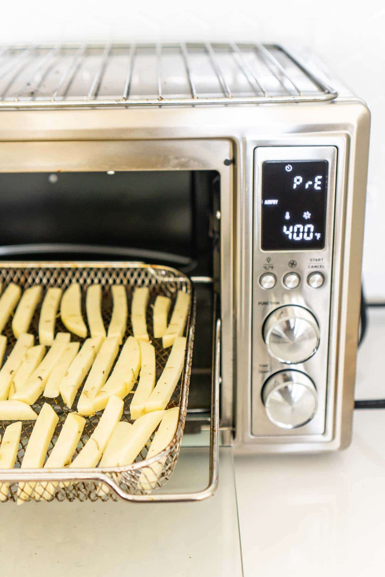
Q: Does the oven control panel stretch wider than 4 cm?
A: Yes
Q: How long do you think the digital display screen is? I need it in centimeters.
A: Roughly 6.7 cm
Q: Please work out how wide the digital display screen is. I need it in centimeters.
A: Roughly 4.8 cm
Q: How big is the oven control panel along its longest side? I need it in centimeters.
A: Roughly 22.5 cm
Q: Before the grasp: does the function knob at (290,398) fit within a 10 cm grip aperture?
A: Yes
Q: Give me the direct distance from the cut potato fry at (37,447) to the digital display screen at (294,204). I need it in centimeters.
A: Roughly 26.2 cm
Q: Taking depth into account, what's the distance between the function knob at (290,398) and the oven control panel at (293,289)? I need it in centimeters.
A: Roughly 9.0 cm
